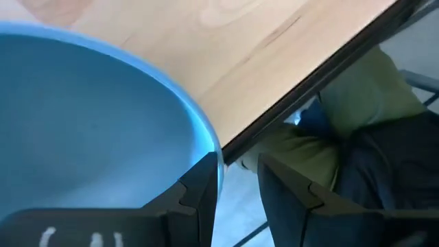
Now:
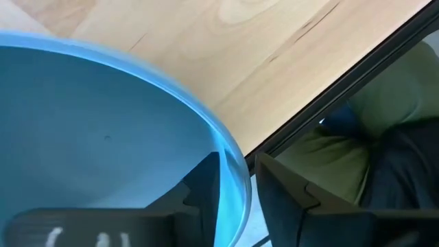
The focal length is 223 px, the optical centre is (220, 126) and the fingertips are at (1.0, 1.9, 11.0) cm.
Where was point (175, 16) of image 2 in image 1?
[163, 17]
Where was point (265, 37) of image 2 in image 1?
[241, 40]
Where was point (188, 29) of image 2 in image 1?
[174, 28]
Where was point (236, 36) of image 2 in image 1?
[216, 37]
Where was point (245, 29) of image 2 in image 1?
[223, 32]
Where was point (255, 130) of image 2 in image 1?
[232, 121]
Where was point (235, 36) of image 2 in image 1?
[215, 38]
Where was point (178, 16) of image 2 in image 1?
[166, 17]
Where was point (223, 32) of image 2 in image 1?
[205, 33]
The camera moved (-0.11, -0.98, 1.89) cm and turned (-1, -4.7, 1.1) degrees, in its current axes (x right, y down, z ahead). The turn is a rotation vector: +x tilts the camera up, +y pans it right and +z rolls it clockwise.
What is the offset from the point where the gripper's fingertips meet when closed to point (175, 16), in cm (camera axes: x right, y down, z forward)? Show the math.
In image 1: (163, 17)
Lens distortion: small
Corrected for the turn = (163, 17) rotated by (1, 4.7, -1.1) degrees = (180, 15)
Disparity in x = 180 - 175 = 5 px, too small to triangulate
Estimated depth: about 12.5 cm
Right of the camera = (x - centre x) * depth / focal length = (175 - 220) * 12.5 / 223 = -2.5 cm
Down from the camera = (y - centre y) * depth / focal length = (16 - 126) * 12.5 / 223 = -6.2 cm
Offset = (right, down, depth) - fingertips = (-2.5, -6.2, 12.5) - (1.0, 1.9, 11.0) = (-3.5, -8.1, 1.5) cm
Between the fingers? no
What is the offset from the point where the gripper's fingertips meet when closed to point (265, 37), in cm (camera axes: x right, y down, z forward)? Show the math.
In image 1: (241, 40)
Lens distortion: small
Corrected for the turn = (241, 40) rotated by (1, 4.7, -1.1) degrees = (258, 34)
Disparity in x = 258 - 265 = -7 px, too small to triangulate
Estimated depth: about 14.0 cm
Right of the camera = (x - centre x) * depth / focal length = (265 - 220) * 14.0 / 223 = 2.8 cm
Down from the camera = (y - centre y) * depth / focal length = (37 - 126) * 14.0 / 223 = -5.6 cm
Offset = (right, down, depth) - fingertips = (2.8, -5.6, 14.0) - (1.0, 1.9, 11.0) = (1.8, -7.5, 3.0) cm
Between the fingers? no
